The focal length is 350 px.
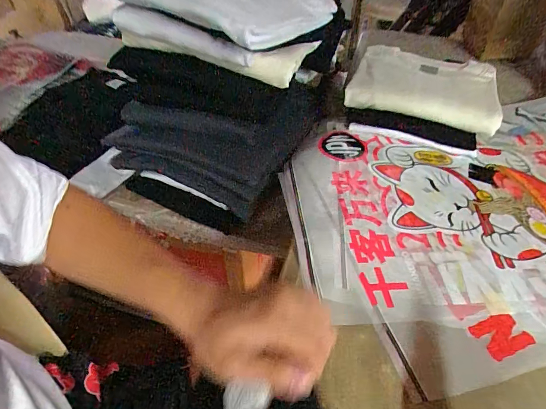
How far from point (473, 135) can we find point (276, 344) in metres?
0.45

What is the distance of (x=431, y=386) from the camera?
30.2cm

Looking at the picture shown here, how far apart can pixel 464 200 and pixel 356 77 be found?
25.9 cm

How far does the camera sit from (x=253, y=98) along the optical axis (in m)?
0.49

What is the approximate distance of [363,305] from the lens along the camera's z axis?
351 millimetres

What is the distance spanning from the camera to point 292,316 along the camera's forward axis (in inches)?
10.51

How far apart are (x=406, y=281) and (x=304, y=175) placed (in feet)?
0.64

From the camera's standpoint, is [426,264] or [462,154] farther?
[462,154]

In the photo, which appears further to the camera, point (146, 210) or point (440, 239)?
point (146, 210)

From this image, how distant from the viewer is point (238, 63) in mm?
417

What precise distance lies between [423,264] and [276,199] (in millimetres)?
211

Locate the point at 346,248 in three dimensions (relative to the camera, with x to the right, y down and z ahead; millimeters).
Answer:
(82, 49, 397)

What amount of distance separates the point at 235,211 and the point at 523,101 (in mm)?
548

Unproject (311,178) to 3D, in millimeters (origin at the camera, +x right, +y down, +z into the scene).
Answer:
(52, -36, 483)

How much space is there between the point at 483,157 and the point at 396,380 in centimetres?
37.6

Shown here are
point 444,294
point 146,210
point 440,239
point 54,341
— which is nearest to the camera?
point 444,294

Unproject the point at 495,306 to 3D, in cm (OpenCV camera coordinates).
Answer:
(22.0, 10.1, 35.6)

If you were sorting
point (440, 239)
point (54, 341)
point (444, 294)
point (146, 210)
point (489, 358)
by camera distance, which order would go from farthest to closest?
1. point (146, 210)
2. point (54, 341)
3. point (440, 239)
4. point (444, 294)
5. point (489, 358)

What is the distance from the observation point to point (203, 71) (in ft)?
1.56

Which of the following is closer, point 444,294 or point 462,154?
point 444,294

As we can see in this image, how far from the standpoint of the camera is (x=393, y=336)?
331 mm

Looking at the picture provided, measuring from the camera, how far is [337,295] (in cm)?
35.7

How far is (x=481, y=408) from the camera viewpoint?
0.957 feet
